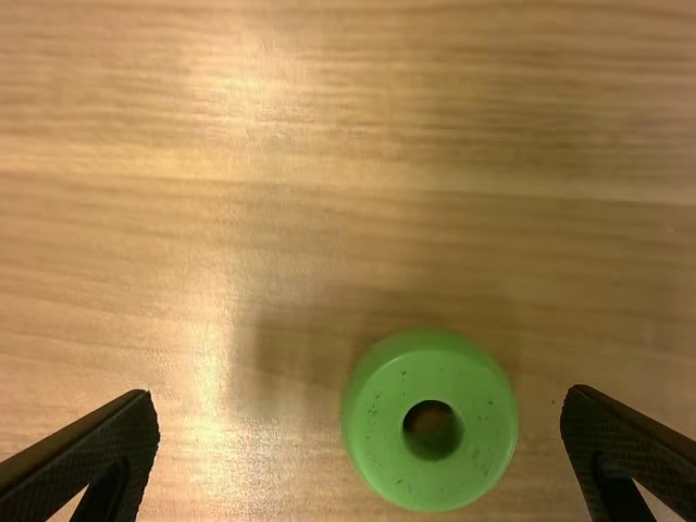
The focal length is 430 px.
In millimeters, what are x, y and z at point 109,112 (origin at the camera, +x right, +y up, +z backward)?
(-78, 47, -136)

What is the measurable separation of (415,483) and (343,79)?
12.3 cm

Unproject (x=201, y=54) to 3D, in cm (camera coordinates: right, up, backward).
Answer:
(-4.8, 6.6, -13.6)

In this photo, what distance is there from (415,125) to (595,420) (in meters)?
0.098

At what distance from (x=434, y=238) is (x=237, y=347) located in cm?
7.3

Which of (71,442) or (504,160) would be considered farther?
(504,160)

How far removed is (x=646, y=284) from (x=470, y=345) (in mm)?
65

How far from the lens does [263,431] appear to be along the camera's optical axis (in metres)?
0.139

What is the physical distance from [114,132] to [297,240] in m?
0.069

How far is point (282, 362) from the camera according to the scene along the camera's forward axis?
13.8 cm

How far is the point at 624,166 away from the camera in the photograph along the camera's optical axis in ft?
0.446

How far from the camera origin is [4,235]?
5.44 inches

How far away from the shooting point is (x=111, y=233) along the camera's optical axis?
0.452ft

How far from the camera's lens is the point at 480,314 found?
0.138m

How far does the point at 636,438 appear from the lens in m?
0.064

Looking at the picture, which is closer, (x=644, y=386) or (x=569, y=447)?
(x=569, y=447)

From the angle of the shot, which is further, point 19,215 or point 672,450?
point 19,215

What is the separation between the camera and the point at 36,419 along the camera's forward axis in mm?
140

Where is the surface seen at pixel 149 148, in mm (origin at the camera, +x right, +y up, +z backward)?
(-65, 36, -137)

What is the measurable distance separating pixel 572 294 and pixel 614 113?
6.0 centimetres

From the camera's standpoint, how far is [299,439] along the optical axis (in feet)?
0.455
